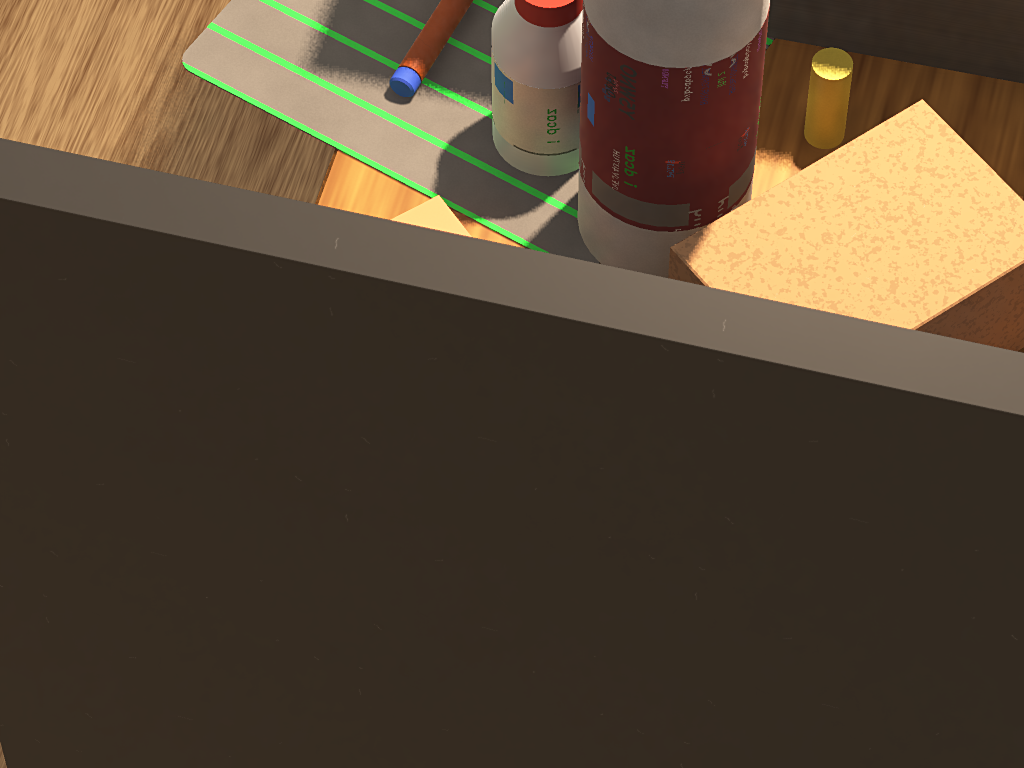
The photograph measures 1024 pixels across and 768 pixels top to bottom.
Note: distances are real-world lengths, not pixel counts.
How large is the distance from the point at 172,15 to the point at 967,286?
4.793 ft

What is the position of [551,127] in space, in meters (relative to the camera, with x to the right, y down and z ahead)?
(0.017, -0.112, 1.513)

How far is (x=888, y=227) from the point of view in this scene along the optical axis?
1437mm

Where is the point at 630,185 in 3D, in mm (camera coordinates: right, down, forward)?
(50, -84, 1454)

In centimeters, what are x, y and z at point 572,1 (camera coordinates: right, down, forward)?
(2.6, -16.2, 146.3)

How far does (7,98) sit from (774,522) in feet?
5.977

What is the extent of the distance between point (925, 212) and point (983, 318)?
5.1cm

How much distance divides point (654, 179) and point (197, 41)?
0.258m

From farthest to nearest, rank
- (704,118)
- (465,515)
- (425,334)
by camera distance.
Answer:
(704,118) > (465,515) > (425,334)

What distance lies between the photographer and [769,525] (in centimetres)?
99.8

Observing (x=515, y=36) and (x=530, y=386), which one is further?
(x=515, y=36)

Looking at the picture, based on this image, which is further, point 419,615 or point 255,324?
point 419,615

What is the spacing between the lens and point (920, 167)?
145.5 centimetres

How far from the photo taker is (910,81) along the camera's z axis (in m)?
1.573

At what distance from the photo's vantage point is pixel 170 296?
0.981 meters

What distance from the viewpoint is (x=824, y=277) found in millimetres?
1423

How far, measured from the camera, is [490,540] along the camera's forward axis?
104.6 cm

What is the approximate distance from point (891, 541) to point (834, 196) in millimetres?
475

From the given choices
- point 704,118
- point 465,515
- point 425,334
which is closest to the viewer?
point 425,334

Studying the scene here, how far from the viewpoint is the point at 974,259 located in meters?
1.428

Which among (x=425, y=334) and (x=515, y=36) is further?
(x=515, y=36)

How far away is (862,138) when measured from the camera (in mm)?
1463

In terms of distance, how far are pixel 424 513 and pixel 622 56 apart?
0.393 metres
